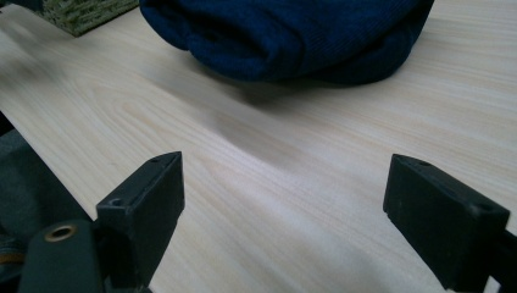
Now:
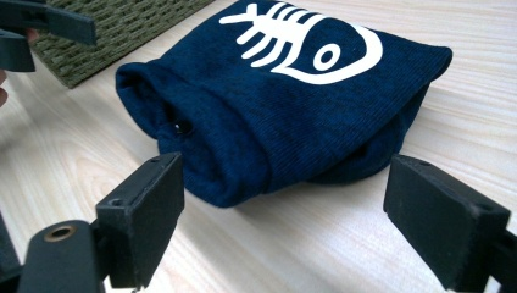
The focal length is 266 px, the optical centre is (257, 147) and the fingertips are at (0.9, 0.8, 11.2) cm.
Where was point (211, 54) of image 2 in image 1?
out of view
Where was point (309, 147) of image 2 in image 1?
[335, 33]
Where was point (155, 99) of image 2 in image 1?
[180, 18]
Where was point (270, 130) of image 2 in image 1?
[300, 17]
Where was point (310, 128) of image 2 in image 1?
[334, 22]
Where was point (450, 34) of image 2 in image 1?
out of view
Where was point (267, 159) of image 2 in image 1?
[300, 37]
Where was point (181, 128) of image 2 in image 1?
[208, 37]
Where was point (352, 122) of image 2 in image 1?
[371, 15]
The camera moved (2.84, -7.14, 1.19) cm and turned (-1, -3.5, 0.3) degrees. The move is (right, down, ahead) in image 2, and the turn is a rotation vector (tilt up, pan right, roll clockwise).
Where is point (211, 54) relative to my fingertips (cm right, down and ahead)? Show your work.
Match in image 1: out of view, so can't triangulate
Depth by eye: about 22.6 cm
Right of the camera = (x - centre x) * depth / focal length = (211 - 257) * 22.6 / 266 = -3.9 cm
Down from the camera = (y - centre y) * depth / focal length = (54 - 147) * 22.6 / 266 = -7.9 cm
Offset = (right, down, depth) - fingertips = (-3.9, -7.9, 22.6) - (0.9, 0.8, 11.2) = (-4.8, -8.7, 11.4) cm
Is that point where the fingertips would close? no
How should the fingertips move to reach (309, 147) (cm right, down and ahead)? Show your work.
Match in image 1: (335, 33)
Lens distortion: small
Corrected for the turn = (335, 33) rotated by (1, 3.5, -0.3) degrees = (353, 25)
Parallax in y = 25 - 147 = -122 px
Pixels from centre = 25 - 147 = -122 px
Depth = (focal length * move down - pixels from centre * move ahead) / parallax = (266 * (-7.14) - (-122) * 1.19) / (-122) = (-1899.24 - (-145.18)) / (-122) = -1754.06 / (-122) = 14.4 cm
Right of the camera = (x - centre x) * depth / focal length = (309 - 257) * 14.4 / 266 = 2.8 cm
Down from the camera = (y - centre y) * depth / focal length = (147 - 147) * 14.4 / 266 = 0.0 cm
Offset = (right, down, depth) - fingertips = (2.8, 0.0, 14.4) - (0.9, 0.8, 11.2) = (1.9, -0.8, 3.2) cm
Is that point where the fingertips would close? no
